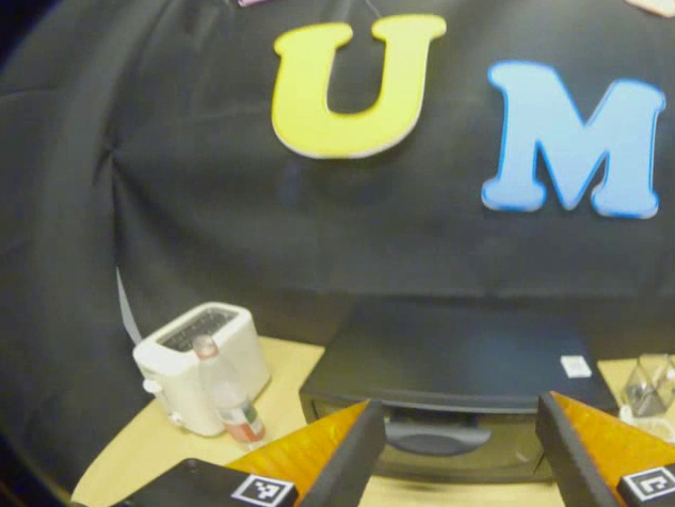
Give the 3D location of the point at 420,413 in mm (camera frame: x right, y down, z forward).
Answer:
(71, 181, 299)

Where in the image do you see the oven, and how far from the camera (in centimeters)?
(450,363), 36.6 centimeters

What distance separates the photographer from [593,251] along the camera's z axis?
523 millimetres

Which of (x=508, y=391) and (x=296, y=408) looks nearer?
(x=508, y=391)

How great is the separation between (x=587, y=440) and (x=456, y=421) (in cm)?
24.5

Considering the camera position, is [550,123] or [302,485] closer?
[302,485]

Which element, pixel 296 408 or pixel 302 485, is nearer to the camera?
pixel 302 485

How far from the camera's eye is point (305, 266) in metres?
0.748

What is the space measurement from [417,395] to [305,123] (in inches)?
23.21

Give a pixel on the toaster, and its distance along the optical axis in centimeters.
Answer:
(199, 363), 46.1 centimeters

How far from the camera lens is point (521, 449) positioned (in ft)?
0.934

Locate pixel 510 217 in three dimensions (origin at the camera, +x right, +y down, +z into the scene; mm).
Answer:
(316, -78, 569)

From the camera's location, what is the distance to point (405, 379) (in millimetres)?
346

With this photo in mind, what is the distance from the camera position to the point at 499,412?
27.0cm

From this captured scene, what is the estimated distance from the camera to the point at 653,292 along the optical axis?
1.605ft

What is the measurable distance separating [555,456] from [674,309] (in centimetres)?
77.1

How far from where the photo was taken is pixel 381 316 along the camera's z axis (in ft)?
1.675

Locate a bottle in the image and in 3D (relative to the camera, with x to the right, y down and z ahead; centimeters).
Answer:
(228, 395), at (-17.3, 22.3, 44.0)

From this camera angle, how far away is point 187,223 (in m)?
0.836

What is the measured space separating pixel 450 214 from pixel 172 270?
0.773 meters
